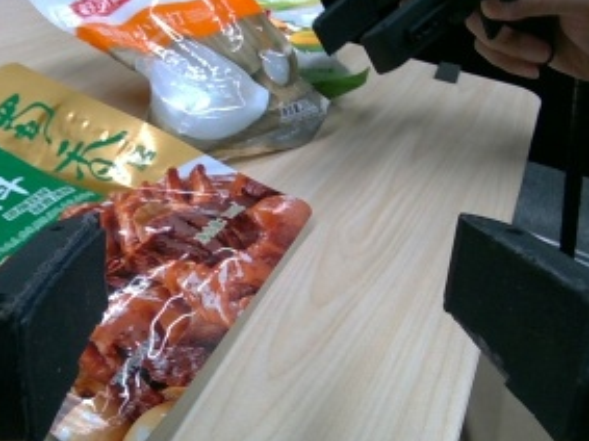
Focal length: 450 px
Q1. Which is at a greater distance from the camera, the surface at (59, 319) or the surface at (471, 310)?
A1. the surface at (471, 310)

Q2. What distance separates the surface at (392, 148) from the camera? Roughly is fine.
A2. 33 cm

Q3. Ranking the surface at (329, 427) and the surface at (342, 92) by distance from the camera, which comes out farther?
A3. the surface at (342, 92)

